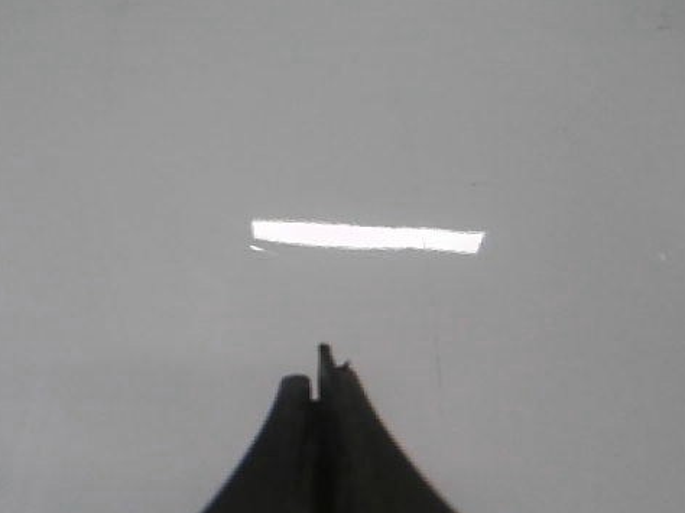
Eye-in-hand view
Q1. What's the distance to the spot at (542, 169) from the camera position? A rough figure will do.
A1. About 15 inches from the camera.

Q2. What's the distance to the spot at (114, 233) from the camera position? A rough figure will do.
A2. About 14 inches from the camera.

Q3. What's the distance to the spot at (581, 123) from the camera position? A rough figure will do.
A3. About 15 inches from the camera.

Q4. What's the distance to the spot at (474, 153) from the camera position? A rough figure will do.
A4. About 15 inches from the camera.

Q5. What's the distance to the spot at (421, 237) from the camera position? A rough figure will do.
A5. About 15 inches from the camera.

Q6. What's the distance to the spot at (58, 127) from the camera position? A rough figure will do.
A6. About 14 inches from the camera.

